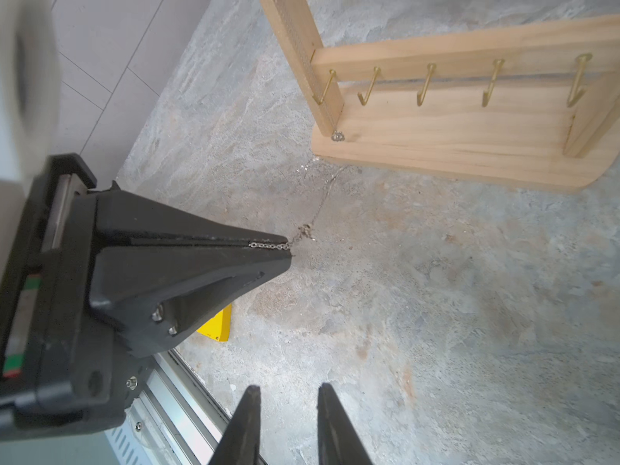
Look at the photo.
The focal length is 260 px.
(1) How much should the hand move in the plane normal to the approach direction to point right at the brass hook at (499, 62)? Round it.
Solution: 14 centimetres right, then 11 centimetres up.
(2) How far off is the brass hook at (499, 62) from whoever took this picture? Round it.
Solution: Approx. 17 centimetres.
